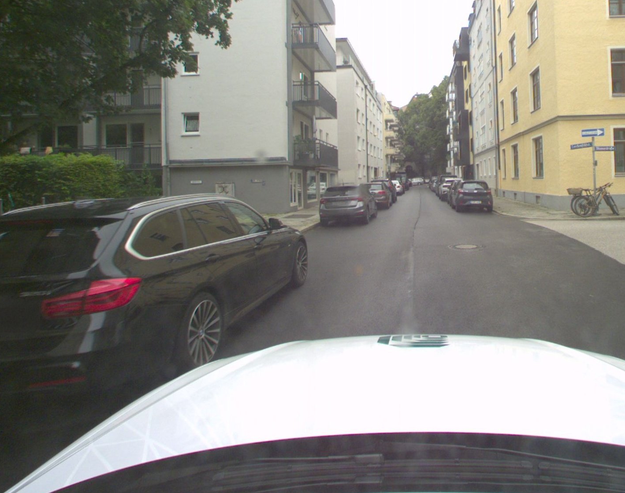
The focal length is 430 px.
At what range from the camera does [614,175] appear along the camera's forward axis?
15232 mm

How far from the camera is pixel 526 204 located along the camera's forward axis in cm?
2034

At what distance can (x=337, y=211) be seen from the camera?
48.7ft

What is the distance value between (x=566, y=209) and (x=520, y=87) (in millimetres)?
8836

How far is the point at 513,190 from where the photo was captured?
24221mm

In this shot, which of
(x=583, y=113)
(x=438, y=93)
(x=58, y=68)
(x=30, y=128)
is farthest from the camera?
(x=438, y=93)

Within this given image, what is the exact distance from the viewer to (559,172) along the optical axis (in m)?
15.8

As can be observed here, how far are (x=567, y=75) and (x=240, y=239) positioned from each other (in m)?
16.5

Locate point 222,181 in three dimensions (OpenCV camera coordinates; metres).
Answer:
(-3.93, -2.99, 20.62)

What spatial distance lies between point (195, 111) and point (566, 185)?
54.9ft

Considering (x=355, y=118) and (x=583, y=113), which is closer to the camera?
(x=583, y=113)

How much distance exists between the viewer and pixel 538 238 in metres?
9.03

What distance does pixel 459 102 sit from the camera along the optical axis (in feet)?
153

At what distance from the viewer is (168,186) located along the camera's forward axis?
21.1 m

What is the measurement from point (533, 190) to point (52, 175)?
20.5m

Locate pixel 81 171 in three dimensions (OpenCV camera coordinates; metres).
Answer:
(-8.08, -2.81, 17.42)

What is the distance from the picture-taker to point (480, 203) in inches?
718

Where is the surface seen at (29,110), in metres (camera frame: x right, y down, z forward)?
(-4.48, -2.25, 7.85)

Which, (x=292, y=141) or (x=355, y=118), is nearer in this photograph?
(x=292, y=141)

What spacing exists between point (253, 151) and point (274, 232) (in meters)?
15.2

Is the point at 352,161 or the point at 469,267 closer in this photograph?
the point at 469,267

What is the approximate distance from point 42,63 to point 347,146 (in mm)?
34035

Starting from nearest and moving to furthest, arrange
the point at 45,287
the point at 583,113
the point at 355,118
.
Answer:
the point at 45,287, the point at 583,113, the point at 355,118
